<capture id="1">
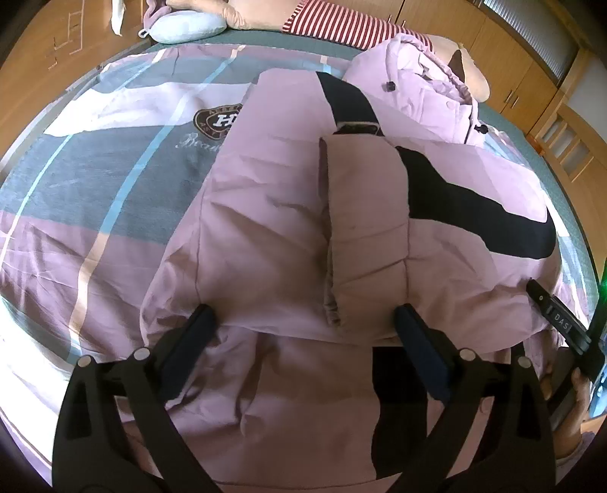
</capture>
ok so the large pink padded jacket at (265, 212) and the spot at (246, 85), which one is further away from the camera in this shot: The spot at (246, 85)
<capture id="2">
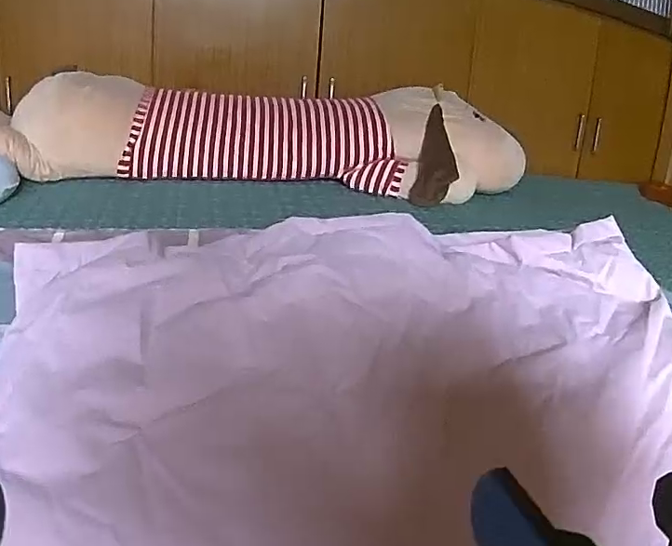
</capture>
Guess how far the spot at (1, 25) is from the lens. Approx. 109.4cm
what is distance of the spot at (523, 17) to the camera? Approx. 133.4cm
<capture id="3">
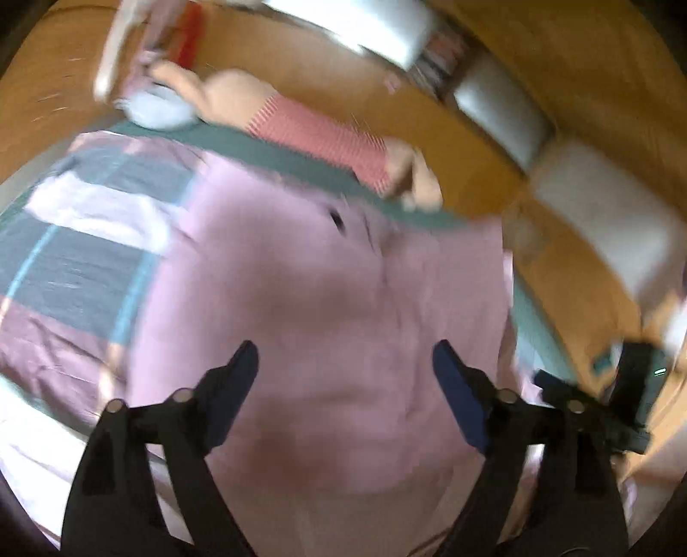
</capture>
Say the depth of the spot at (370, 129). Approx. 110.2cm
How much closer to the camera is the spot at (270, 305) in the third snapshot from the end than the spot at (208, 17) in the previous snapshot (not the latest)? 109.3cm
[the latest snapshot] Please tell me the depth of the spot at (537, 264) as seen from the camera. Approx. 117.6cm
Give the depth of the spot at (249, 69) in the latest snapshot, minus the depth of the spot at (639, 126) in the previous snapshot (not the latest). -69.6cm
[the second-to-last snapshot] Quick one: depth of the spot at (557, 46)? Approx. 138.1cm
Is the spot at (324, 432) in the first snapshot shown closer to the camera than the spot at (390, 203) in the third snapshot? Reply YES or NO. YES
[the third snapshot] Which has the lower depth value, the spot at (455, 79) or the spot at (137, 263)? The spot at (137, 263)
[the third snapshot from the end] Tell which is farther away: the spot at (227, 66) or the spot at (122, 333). The spot at (227, 66)
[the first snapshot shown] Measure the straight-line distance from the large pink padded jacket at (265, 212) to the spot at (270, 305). Approx. 5.1cm
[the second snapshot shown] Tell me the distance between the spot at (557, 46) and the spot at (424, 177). Approx. 67.7cm
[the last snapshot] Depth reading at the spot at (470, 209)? Approx. 148.8cm
